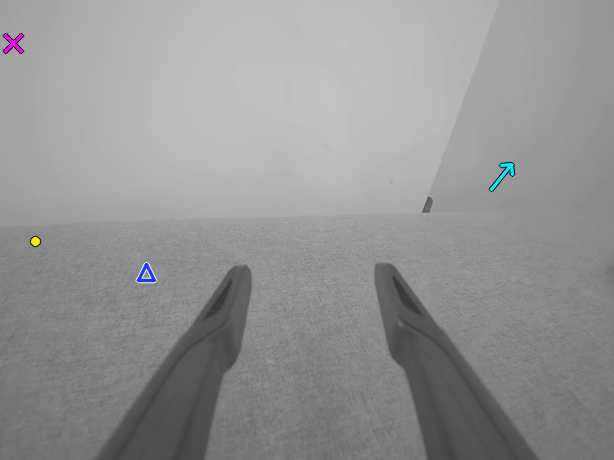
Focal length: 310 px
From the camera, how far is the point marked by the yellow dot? The depth is 10.1 inches.
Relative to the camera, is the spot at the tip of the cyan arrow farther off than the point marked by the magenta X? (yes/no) yes
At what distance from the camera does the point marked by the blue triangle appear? The point marked by the blue triangle sits about 8.9 inches away.
